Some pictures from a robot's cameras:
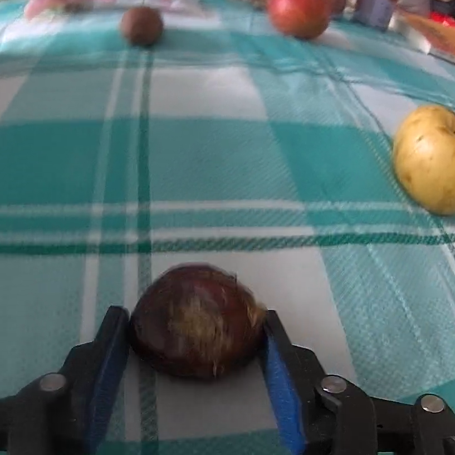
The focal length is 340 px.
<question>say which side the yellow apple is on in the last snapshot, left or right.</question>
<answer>right</answer>
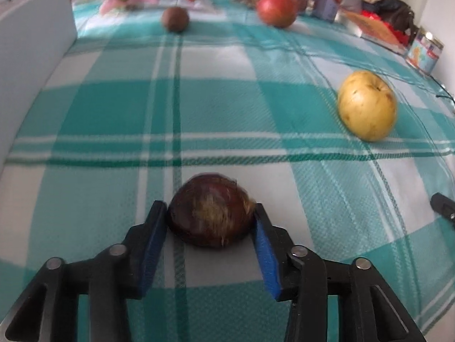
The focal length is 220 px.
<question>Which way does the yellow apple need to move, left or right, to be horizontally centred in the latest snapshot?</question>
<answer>left</answer>
